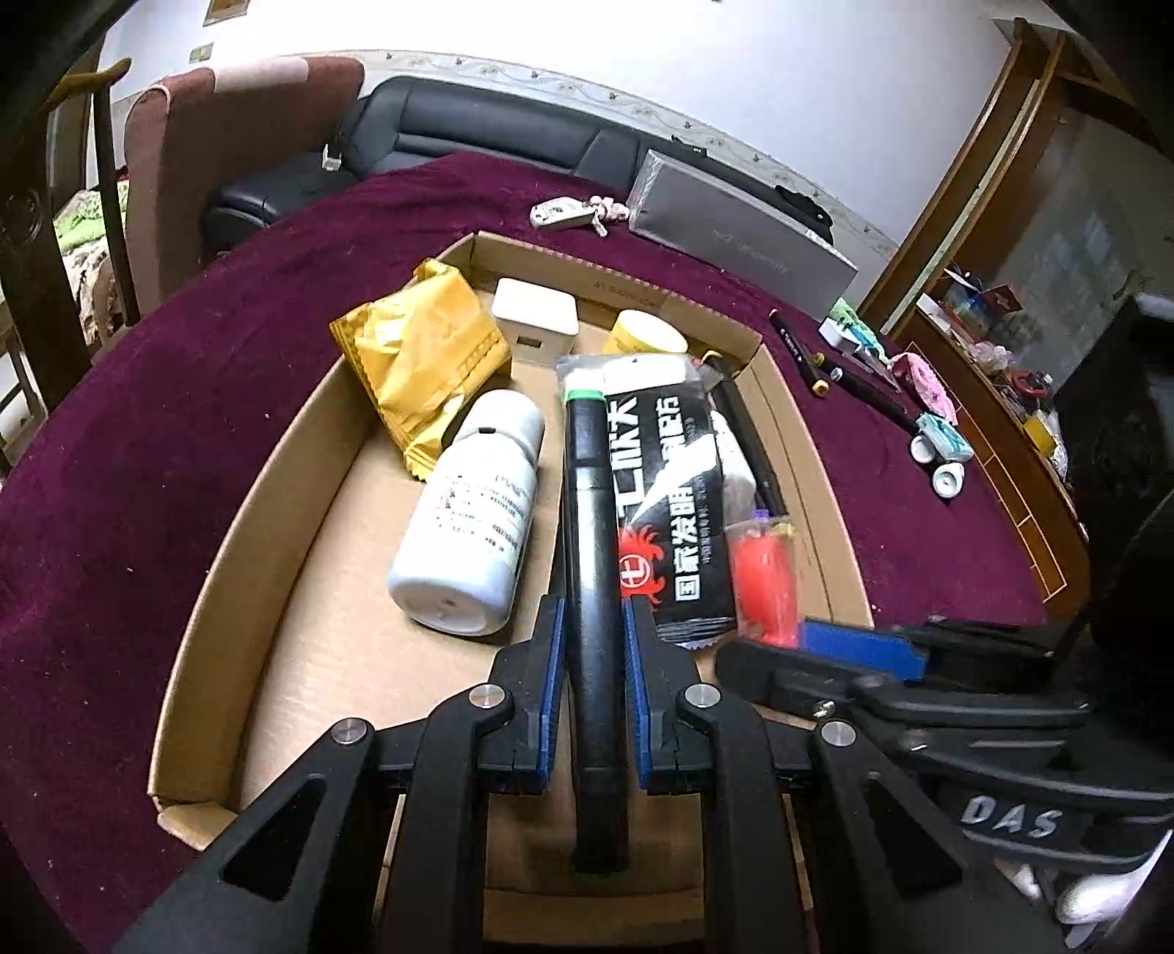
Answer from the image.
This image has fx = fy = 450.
1. If an object sitting exactly at the photo's centre swapped places with the shallow cardboard box at 221,588, which way would the shallow cardboard box at 221,588 move, right or left?
Right.
2. Suppose the key fob at 562,213 and the yellow packet at 426,360 were aligned directly in front of the lens, one behind the other. Which would be hidden, the yellow packet at 426,360 or the key fob at 562,213?
The key fob.
3. To centre the shallow cardboard box at 221,588 in the photo, should the shallow cardboard box at 221,588 be slid right or left, as seen from the camera?
Right.
4. Does the key fob at 562,213 miss out on being the more distant of it and the yellow packet at 426,360 from the lens?
No.
5. To set a cup at the far right of the pair in the image, next to which object should it go, the black sachet at 668,485 or the yellow packet at 426,360?
The black sachet.
